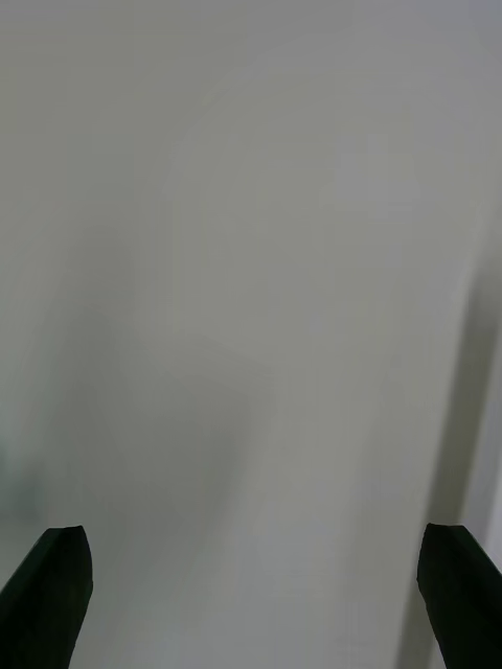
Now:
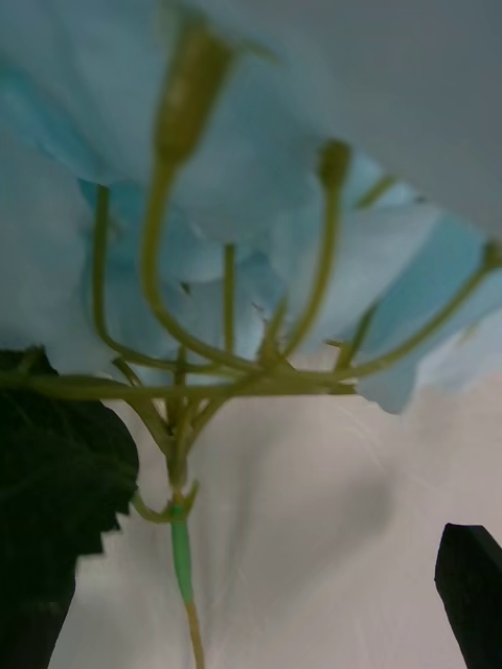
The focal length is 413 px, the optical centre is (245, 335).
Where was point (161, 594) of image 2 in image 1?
out of view
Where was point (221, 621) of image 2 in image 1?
out of view
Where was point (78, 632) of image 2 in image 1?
out of view
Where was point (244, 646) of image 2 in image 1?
out of view
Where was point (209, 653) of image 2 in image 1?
out of view
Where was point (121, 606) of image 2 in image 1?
out of view
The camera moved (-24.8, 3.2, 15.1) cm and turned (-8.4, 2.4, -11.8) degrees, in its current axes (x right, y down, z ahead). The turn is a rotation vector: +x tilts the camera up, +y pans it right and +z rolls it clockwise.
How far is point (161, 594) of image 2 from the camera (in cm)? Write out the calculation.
Same point in image 1: out of view, so can't triangulate
Depth by eye ≈ 13.3 cm
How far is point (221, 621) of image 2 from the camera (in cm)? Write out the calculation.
Same point in image 1: out of view, so can't triangulate
Depth by eye ≈ 13.4 cm
